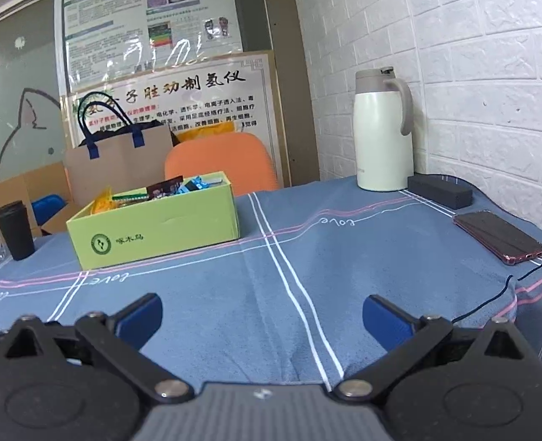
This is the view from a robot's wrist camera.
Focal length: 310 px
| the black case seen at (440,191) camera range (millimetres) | 506 |
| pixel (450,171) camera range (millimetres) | 553 |
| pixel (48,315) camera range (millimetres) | 326 |
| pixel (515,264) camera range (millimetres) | 280 |
